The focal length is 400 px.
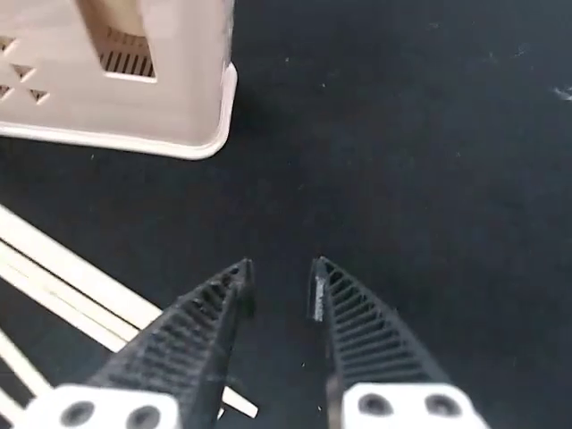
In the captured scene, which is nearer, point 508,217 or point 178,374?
point 178,374

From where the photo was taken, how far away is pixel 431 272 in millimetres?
203

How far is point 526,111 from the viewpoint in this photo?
0.243 metres

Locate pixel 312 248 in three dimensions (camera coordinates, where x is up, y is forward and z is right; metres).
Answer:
(-0.019, 0.200, 0.015)

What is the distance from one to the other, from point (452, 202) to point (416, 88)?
0.237ft

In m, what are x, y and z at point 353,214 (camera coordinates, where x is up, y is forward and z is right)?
(-0.003, 0.209, 0.037)

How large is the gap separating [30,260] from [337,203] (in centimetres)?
14.8

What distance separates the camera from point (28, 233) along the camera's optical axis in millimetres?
190

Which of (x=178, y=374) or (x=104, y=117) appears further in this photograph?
(x=104, y=117)

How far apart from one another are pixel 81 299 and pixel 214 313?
0.103 meters

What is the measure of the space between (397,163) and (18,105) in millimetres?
191

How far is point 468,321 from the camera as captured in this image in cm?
19.7

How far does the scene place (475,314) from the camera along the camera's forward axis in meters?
0.198

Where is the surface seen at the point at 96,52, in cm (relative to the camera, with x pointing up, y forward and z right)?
(6.1, 15.7, -7.1)

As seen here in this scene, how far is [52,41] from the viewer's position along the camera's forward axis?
0.152m

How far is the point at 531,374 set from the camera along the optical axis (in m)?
0.192

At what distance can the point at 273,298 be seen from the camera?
191 millimetres

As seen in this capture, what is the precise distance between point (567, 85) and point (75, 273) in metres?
0.300

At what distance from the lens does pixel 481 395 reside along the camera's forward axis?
7.32 inches

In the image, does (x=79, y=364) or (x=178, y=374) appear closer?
(x=178, y=374)

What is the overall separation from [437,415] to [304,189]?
14.5cm
